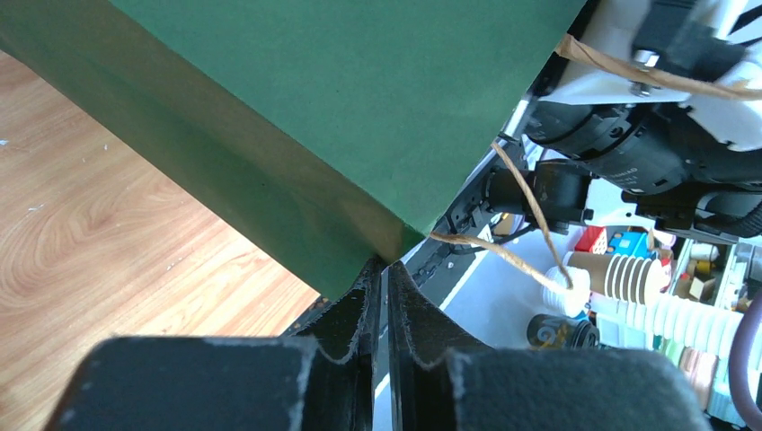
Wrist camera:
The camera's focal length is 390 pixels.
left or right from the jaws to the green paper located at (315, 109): Left.
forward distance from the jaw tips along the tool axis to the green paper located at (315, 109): 1.0 cm.
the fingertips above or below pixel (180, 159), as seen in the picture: Below.
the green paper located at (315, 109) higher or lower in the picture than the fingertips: Higher.
